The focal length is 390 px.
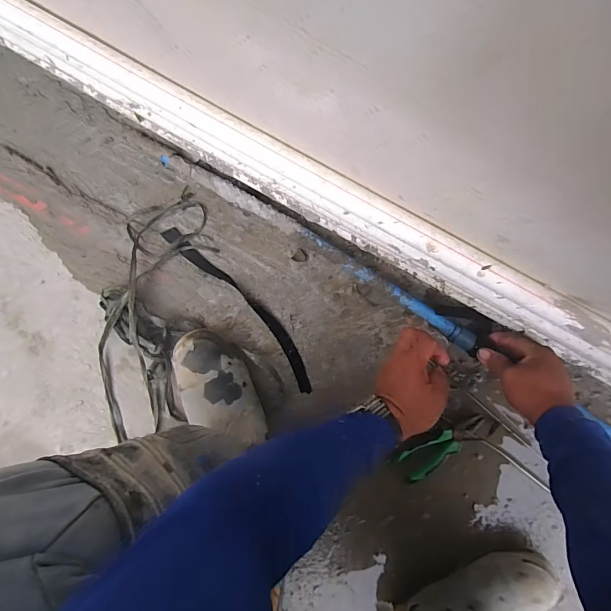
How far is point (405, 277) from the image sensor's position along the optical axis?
61.2 centimetres

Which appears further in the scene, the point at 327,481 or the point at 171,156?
the point at 171,156

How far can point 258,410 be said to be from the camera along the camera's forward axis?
60.3 centimetres

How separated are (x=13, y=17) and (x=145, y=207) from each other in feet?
0.95

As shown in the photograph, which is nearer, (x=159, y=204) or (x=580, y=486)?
(x=580, y=486)

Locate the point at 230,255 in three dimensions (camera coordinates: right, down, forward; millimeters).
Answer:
(-123, -83, 636)

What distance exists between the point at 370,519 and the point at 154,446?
418 mm

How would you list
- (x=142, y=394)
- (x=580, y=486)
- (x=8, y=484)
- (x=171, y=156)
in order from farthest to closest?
(x=142, y=394) > (x=171, y=156) > (x=580, y=486) > (x=8, y=484)

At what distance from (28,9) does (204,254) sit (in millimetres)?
349

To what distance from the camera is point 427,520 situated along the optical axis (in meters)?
0.65

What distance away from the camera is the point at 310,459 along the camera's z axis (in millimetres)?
380

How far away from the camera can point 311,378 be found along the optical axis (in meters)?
0.65

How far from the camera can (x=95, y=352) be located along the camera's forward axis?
0.66 m

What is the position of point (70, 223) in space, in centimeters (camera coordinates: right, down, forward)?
(-39.4, -13.7, 64.7)

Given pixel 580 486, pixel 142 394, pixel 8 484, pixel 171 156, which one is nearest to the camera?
pixel 8 484

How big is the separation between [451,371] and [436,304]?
0.11 meters

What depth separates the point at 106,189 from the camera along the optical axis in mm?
637

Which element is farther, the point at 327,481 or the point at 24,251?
the point at 24,251

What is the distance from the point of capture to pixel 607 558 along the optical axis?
33.9cm

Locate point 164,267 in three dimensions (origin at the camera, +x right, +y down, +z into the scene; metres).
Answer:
(-0.234, -0.063, 0.642)

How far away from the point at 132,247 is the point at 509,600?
0.81m

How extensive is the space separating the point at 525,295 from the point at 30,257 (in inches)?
29.87

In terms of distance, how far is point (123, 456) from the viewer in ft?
1.33
